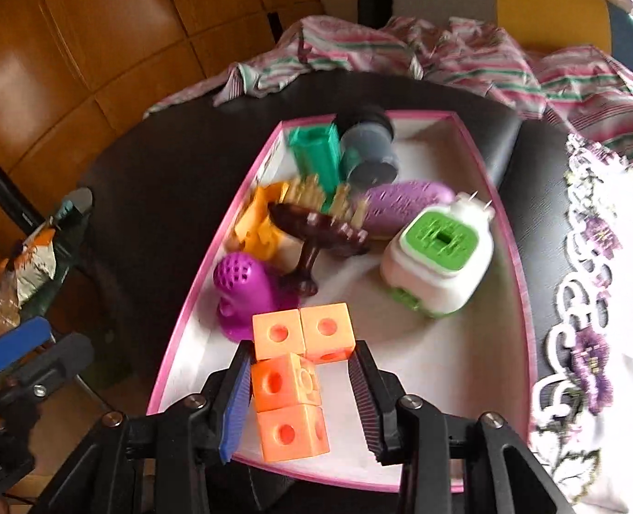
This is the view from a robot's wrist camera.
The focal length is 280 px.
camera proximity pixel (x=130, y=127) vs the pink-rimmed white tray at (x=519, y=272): The pink-rimmed white tray at (x=519, y=272).
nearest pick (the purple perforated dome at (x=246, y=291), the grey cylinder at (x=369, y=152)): The purple perforated dome.
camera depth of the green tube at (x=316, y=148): 194 millimeters.
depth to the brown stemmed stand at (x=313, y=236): 150 millimeters.
